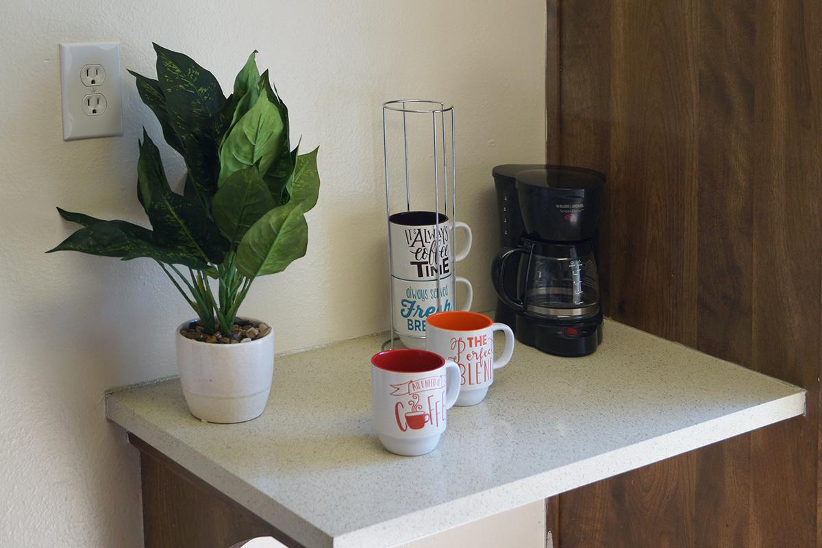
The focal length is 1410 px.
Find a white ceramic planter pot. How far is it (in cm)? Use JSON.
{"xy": [225, 377], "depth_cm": 158.7}
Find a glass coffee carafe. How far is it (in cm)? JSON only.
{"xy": [550, 279], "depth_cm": 182.2}
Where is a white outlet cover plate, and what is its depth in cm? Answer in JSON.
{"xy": [81, 90], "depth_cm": 160.9}
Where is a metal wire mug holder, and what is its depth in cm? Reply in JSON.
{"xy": [434, 114], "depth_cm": 187.1}
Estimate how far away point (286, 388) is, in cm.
171.7
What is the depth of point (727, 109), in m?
1.719
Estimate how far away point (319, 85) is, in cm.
177.7
